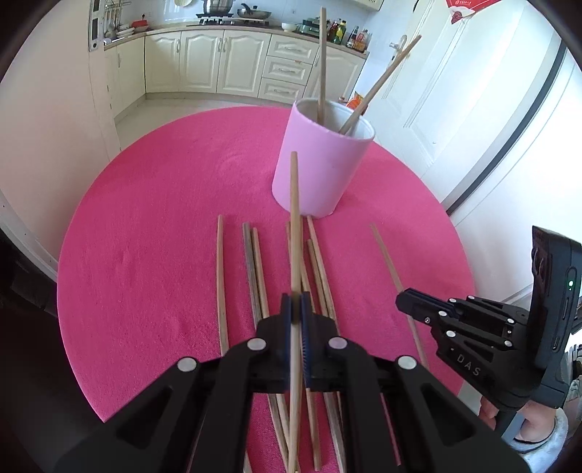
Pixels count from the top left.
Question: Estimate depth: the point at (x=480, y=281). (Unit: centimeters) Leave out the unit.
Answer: 36

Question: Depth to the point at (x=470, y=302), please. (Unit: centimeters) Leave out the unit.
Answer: 15

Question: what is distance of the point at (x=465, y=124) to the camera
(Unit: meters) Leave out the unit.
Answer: 0.38

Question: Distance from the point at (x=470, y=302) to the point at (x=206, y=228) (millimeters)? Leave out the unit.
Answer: 262

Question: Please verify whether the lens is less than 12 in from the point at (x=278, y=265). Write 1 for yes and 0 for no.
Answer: 1

